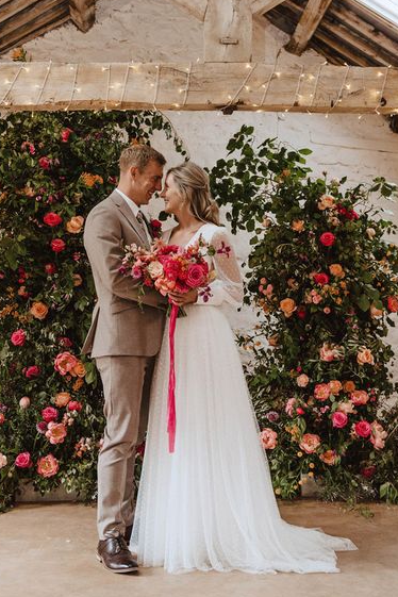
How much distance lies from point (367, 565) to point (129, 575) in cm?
101

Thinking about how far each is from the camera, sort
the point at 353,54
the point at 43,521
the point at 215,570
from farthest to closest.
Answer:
the point at 353,54 → the point at 43,521 → the point at 215,570

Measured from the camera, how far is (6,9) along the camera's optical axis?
508 cm

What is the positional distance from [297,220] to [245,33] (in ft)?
3.51

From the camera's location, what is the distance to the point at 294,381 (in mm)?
4164

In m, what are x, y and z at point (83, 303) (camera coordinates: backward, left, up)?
(-3.98, 0.65, -0.03)

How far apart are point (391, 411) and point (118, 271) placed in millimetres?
2227

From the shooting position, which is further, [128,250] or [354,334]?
[354,334]

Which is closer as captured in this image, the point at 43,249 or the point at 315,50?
the point at 43,249

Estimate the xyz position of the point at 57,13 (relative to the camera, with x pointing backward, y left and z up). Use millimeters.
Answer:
(-5573, 1121, 2267)

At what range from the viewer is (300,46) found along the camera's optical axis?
5881 mm

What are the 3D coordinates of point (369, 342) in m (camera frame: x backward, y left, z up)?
(-4.04, -0.98, -0.25)

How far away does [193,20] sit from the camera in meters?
5.91

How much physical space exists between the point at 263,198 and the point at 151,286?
1.51 m

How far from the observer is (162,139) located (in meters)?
5.74

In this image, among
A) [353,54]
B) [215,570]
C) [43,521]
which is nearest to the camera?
[215,570]

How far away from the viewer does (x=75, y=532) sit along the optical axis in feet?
11.6

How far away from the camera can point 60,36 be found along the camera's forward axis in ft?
19.1

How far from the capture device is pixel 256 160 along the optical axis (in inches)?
167

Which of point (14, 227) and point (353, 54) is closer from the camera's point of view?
point (14, 227)

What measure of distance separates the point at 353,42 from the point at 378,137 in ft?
2.94

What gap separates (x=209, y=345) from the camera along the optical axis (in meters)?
3.18

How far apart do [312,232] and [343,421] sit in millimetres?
1078
